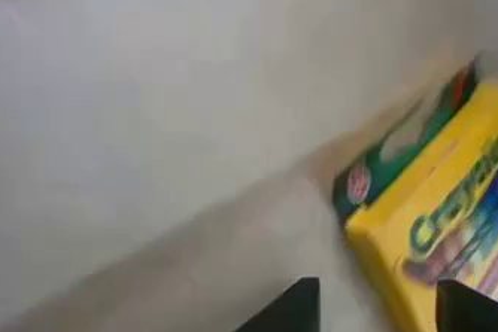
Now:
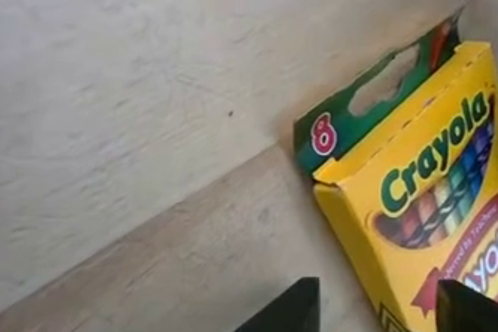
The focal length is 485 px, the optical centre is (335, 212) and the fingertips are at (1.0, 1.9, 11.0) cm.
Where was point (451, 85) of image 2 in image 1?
[472, 127]
